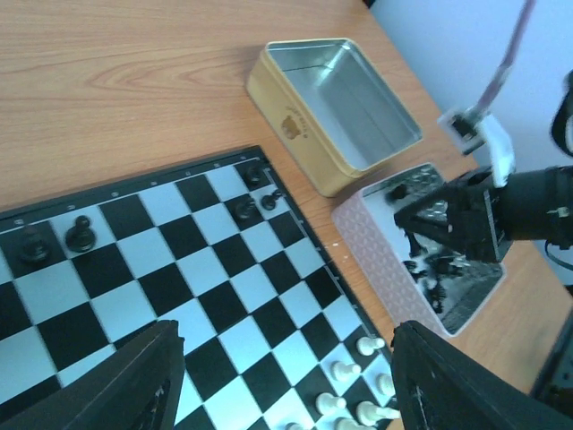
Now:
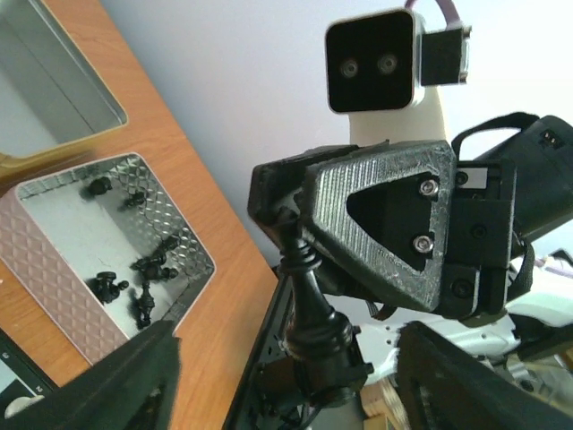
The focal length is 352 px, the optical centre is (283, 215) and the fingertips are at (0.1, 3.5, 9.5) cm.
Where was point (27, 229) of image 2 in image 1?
[366, 221]
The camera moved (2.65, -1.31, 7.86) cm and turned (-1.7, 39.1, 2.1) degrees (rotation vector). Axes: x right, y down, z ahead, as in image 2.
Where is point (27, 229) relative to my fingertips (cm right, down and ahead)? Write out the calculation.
Match in image 1: (366, 221)
Lens distortion: small
Corrected for the turn = (366, 221) rotated by (1.7, -39.1, -2.1) degrees = (113, 212)
Parallax in x = 113 - 27 = 86 px
Pixels from centre = 113 - 283 = -170 px
Depth = (focal length * move right - pixels from centre * move ahead) / parallax = (352 * 2.65 - (-170) * 7.86) / 86 = (932.8 - (-1336.2)) / 86 = 2269 / 86 = 26.4 cm
Right of the camera ~ -19.5 cm
Down from the camera ~ 1.1 cm
Offset = (right, down, depth) - fingertips = (-19.5, 1.1, 26.4) - (0.1, 3.5, 9.5) = (-19.6, -2.4, 16.9) cm
Is that point where the fingertips would close? no
